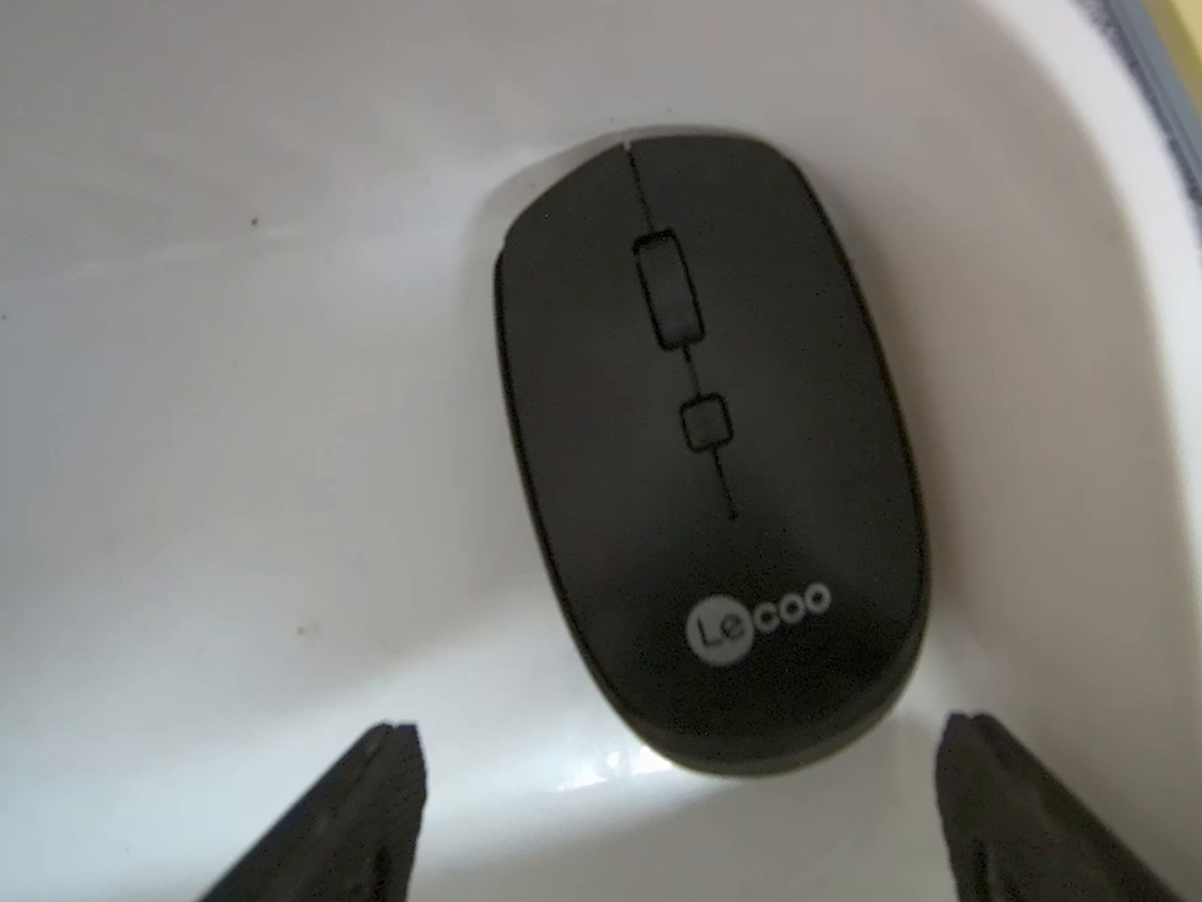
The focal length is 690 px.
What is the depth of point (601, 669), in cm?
9.6
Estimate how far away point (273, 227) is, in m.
0.119
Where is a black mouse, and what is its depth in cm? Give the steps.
Pixel: (700, 400)
Edge pixels: (529, 504), (896, 404)
Size in pixels = √((896 − 529)² + (504 − 404)²) = 380 px
Actual size ≈ 5.4 cm
Depth = focal length × actual size / size in pixels = 690 × 5.4 / 380 = 9.8 cm
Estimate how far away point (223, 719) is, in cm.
12.5
